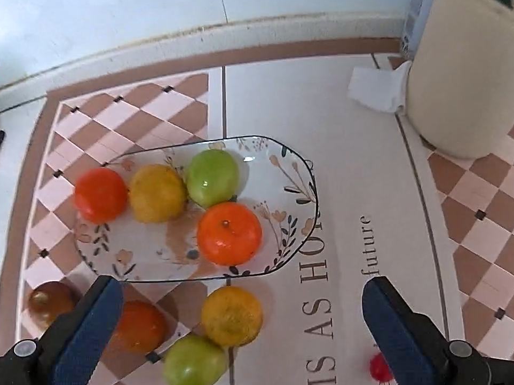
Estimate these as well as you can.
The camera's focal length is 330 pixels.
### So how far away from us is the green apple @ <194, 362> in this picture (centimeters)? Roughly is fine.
About 26 centimeters

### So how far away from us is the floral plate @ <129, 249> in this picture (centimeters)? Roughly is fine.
About 35 centimeters

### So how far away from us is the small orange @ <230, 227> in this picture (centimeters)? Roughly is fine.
About 30 centimeters

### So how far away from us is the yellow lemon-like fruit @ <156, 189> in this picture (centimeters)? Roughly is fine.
About 32 centimeters

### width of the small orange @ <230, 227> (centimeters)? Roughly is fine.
About 6 centimeters

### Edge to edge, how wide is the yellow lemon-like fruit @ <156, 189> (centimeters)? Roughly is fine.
About 6 centimeters

